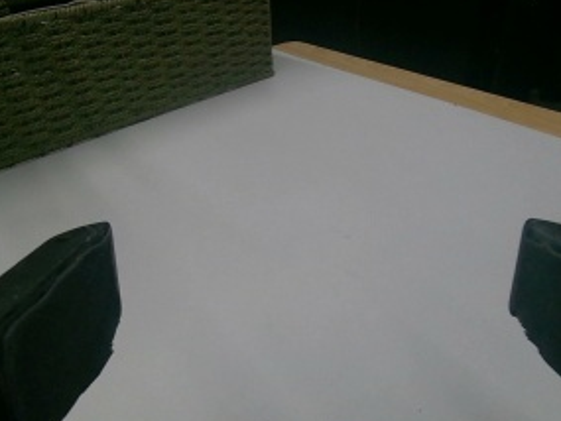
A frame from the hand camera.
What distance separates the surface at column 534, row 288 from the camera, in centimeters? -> 8.1
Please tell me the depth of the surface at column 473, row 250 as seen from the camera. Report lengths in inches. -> 10.4
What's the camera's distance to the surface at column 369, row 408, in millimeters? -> 188
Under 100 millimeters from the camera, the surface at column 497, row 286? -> no
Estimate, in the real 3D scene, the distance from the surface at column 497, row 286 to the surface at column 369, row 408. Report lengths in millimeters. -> 107
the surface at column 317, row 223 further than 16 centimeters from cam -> yes
